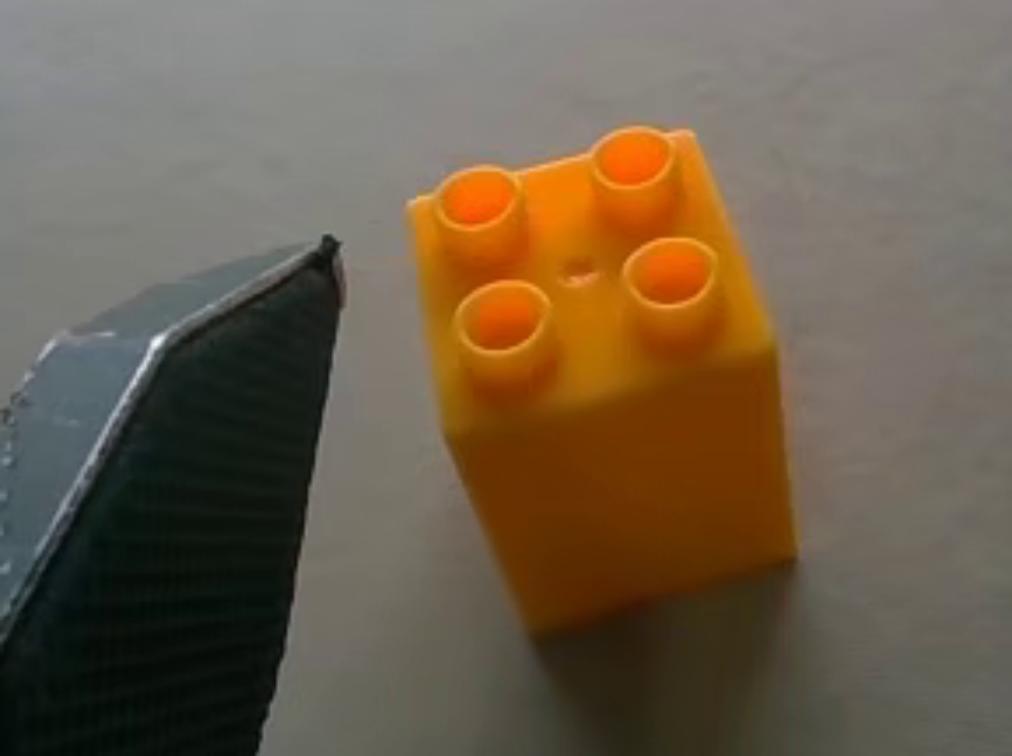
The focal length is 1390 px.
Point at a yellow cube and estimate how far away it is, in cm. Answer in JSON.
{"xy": [604, 372], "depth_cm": 12.5}
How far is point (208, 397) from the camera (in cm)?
7.7
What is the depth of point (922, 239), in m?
0.180
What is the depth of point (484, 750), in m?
0.133
